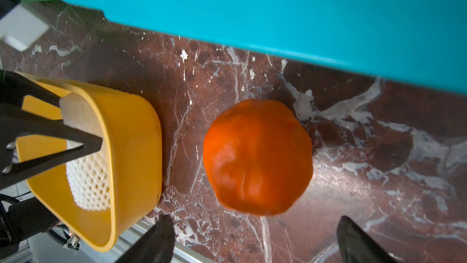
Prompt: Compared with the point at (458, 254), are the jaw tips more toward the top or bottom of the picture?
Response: The jaw tips are closer to the top edge than the point at (458, 254).

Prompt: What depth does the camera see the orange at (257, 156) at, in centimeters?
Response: It's 10 centimetres away.

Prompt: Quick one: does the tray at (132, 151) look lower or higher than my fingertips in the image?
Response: In the image, the tray at (132, 151) appears higher than the fingertips.

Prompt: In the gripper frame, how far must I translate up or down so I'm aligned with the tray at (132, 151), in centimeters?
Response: Shift 2 centimetres down.

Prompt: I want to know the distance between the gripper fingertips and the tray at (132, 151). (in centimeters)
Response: I'd put it at 15 centimetres.

